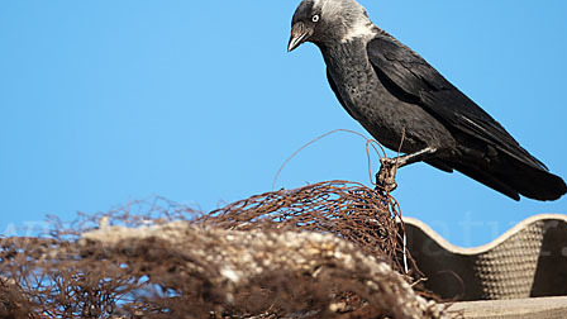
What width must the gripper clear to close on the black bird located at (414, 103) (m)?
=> 0.105 m
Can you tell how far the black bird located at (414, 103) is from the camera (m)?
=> 1.117 m
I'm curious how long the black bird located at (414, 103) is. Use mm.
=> 295 mm
